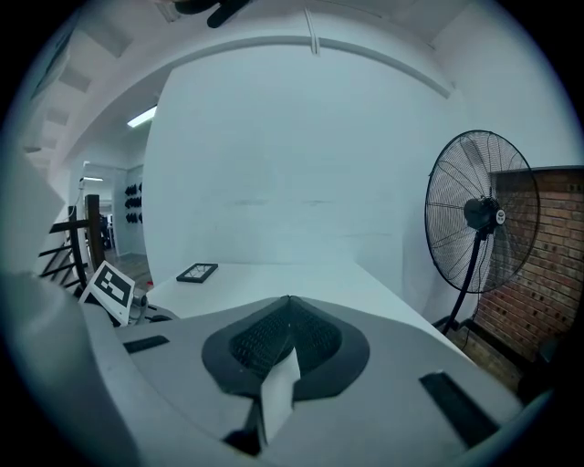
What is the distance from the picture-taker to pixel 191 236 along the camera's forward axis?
0.592 m

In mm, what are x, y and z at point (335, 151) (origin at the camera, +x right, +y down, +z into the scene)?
(202, -361, 565)

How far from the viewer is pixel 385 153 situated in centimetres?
56.9

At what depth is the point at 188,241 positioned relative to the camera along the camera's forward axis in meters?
0.594

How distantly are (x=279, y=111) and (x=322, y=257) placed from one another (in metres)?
0.726

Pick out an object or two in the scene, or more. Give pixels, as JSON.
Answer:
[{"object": "standing fan", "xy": [484, 219]}]

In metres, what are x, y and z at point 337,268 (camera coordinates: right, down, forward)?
(0.199, 0.165, 0.570)

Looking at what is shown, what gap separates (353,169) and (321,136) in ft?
0.696

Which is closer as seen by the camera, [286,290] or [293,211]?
[286,290]

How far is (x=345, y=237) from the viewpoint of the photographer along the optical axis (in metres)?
0.615

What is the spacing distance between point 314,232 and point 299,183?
0.222 m

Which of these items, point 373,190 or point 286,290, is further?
point 373,190

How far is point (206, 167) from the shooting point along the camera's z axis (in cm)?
55.6

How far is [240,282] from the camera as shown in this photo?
454 mm

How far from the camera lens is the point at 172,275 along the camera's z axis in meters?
0.616

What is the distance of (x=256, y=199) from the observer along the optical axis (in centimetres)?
58.2

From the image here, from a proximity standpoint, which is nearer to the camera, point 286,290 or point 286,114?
point 286,290

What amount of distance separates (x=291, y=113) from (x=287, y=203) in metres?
0.442
